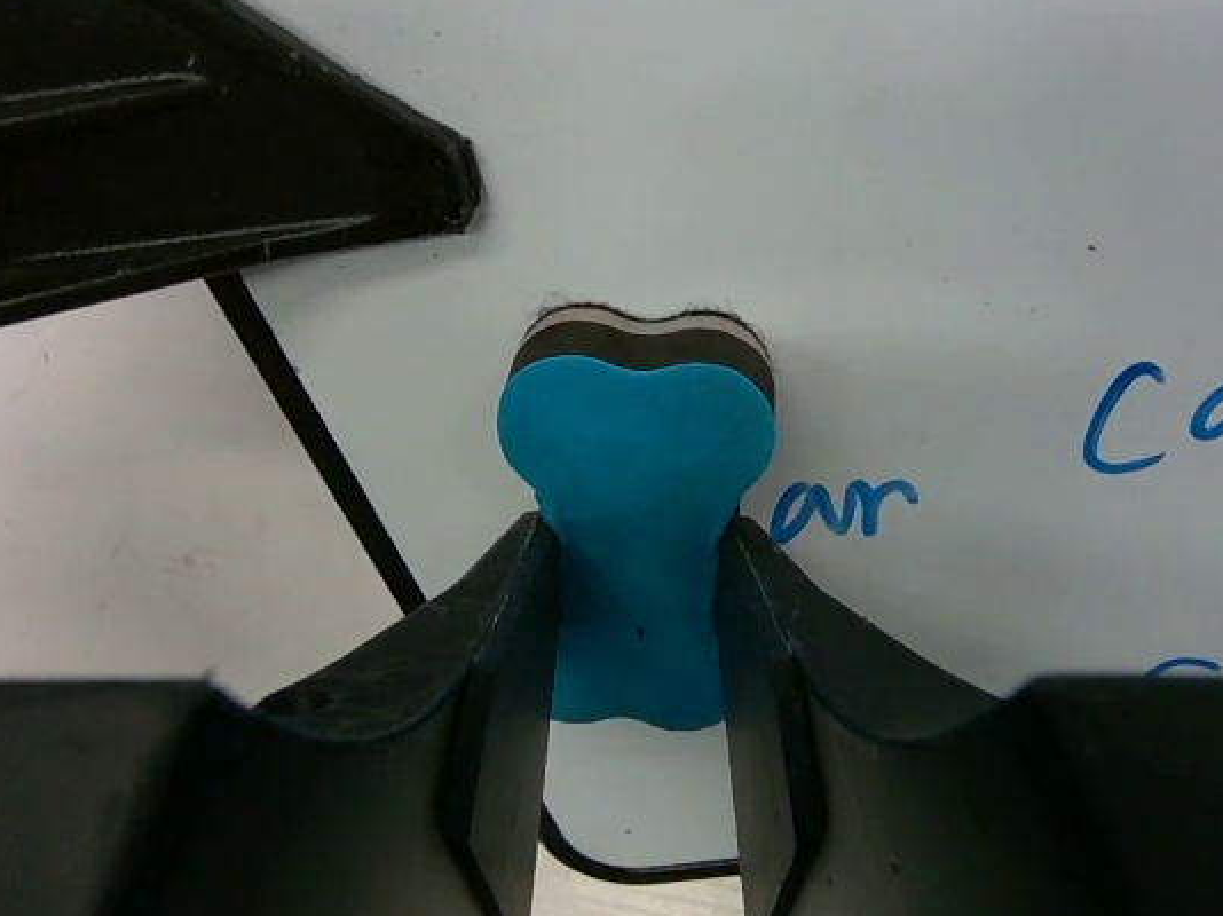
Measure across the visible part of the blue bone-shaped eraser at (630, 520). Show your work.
Physical size ~ 6.5 cm
Edges: (619, 718), (642, 318)
Apparent size = sqrt((642 - 619)**2 + (718 - 318)**2) = 401 px
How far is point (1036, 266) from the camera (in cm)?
13.5
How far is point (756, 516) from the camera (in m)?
0.160
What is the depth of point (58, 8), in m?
0.103
